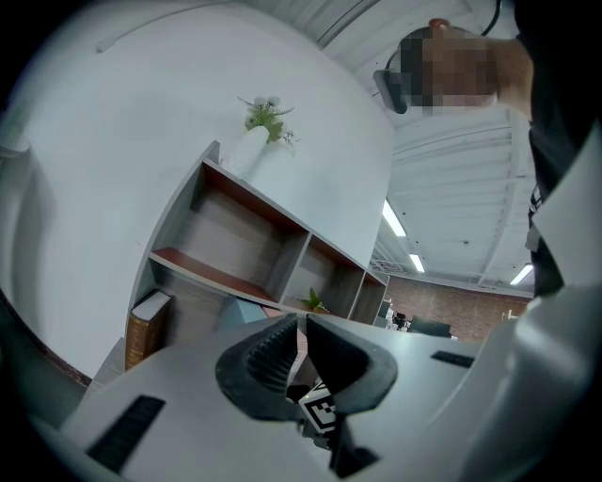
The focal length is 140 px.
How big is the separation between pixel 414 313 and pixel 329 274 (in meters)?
4.925

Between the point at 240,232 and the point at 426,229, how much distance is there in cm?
323.1

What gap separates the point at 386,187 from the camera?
87.7 cm

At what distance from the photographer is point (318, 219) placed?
562 millimetres

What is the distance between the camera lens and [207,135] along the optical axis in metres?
0.330

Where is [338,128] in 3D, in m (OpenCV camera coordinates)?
(0.208, -0.614, 0.613)

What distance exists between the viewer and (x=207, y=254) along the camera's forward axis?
1.156 feet

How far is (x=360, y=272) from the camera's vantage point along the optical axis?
52.8cm

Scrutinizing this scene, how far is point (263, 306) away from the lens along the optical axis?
0.329 meters

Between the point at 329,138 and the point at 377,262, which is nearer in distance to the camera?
the point at 329,138

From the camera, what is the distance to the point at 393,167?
1.554 meters

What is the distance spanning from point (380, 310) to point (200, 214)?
275.7 centimetres

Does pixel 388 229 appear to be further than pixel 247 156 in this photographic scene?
Yes

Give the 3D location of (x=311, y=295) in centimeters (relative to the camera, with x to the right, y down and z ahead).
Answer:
(4.7, 18.3, 49.1)

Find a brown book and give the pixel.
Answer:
(150, 324)

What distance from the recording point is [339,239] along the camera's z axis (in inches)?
24.77

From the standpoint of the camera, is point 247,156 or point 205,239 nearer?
point 247,156

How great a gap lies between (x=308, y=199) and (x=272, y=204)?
0.255 m
